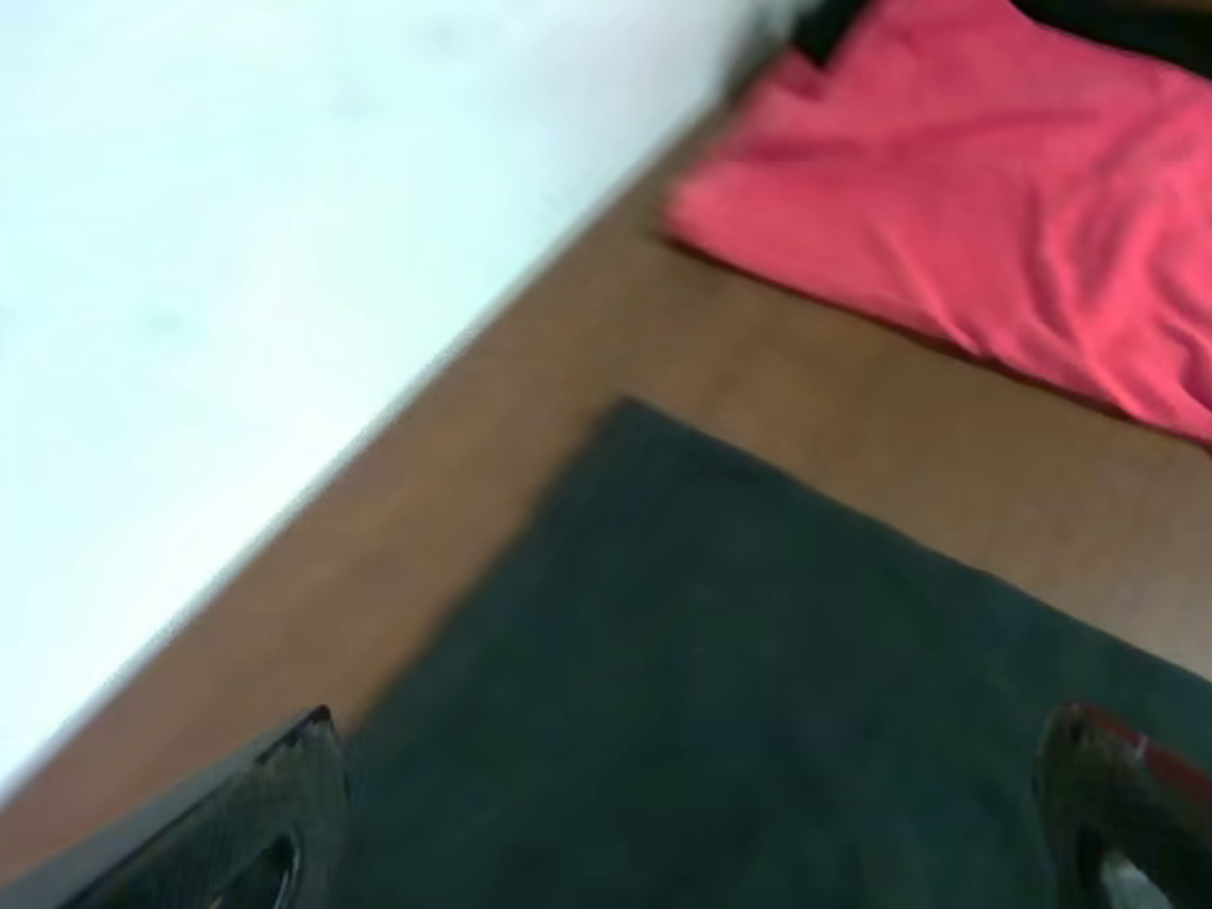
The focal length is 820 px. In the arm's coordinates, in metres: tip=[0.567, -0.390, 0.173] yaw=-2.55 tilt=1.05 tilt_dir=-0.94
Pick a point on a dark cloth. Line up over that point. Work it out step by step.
Dark cloth: pixel (713, 718)
Going straight down, the gripper lands at: (730, 902)
Offset right in the picture ≈ -0.005 m
Offset up in the picture ≈ 0.053 m
Picture right, in the arm's axes = (cos(yaw), sin(yaw)) = (cos(-2.55), sin(-2.55)) = (-0.830, -0.558)
Picture up, in the arm's axes = (-sin(yaw), cos(yaw)) = (0.558, -0.830)
Move = offset right · picture right + offset up · picture up = -0.005 · (-0.830, -0.558) + 0.053 · (0.558, -0.830) = (0.034, -0.041) m
Target = tip + move = (0.567, -0.390) + (0.034, -0.041) = (0.601, -0.431) m
Distance to move = √(0.034² + (-0.041)²) = 0.053 m
Already lined up (within 0.02 m)? 0.053 ≥ 0.02, so no
